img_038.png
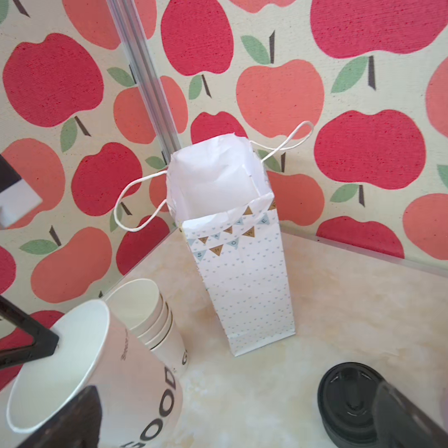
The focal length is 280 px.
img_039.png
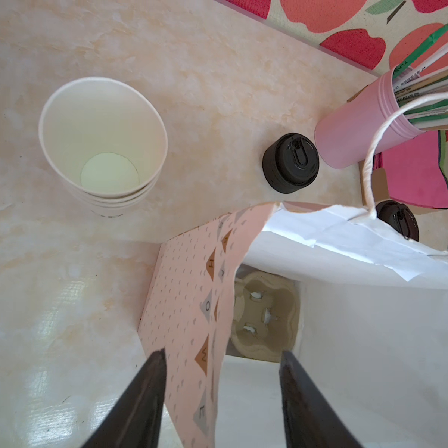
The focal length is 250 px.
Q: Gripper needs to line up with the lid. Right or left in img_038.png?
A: right
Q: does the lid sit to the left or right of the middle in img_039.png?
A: right
